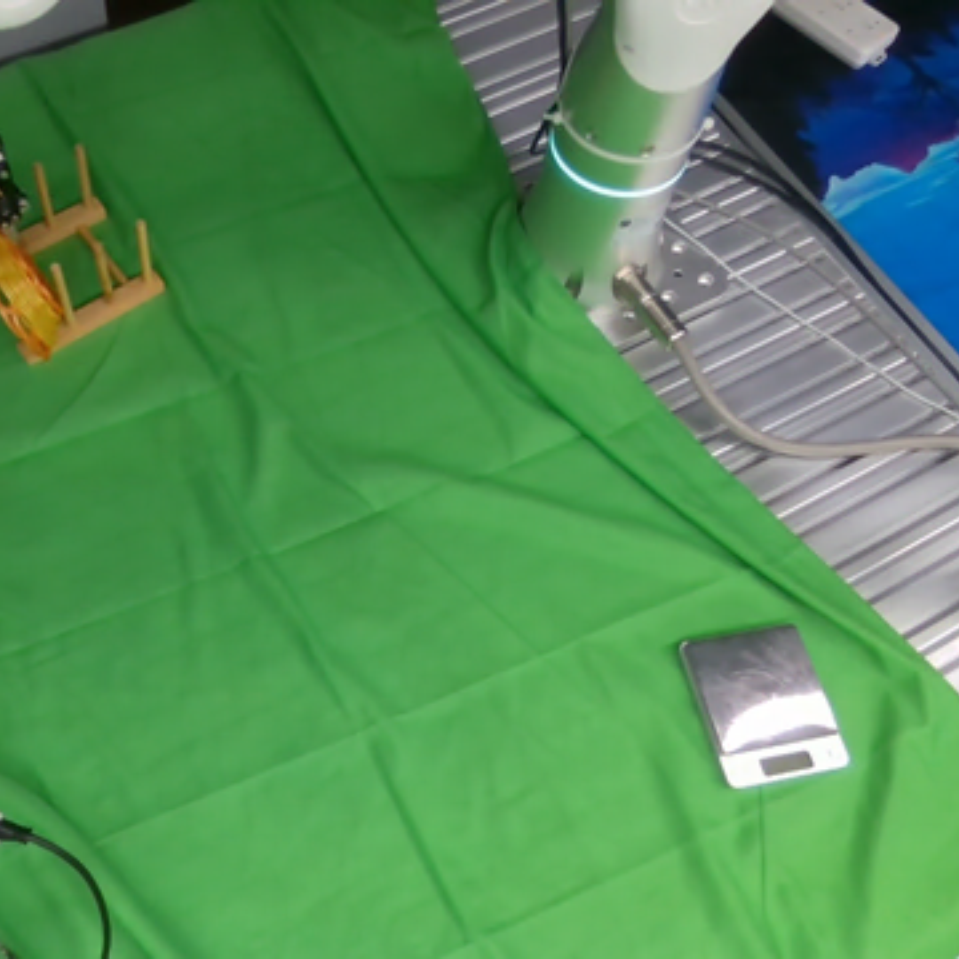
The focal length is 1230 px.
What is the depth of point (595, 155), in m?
1.050
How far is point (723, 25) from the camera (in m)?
0.910
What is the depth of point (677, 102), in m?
0.985
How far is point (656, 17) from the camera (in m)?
0.902
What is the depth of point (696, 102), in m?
0.995
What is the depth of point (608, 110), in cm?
100.5
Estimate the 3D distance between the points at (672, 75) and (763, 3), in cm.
8.4
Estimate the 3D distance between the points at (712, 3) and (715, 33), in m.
0.030
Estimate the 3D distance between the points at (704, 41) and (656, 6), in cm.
5.6
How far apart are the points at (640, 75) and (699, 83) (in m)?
0.050
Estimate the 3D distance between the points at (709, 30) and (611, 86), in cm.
9.3
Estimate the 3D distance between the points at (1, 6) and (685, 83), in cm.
54.0
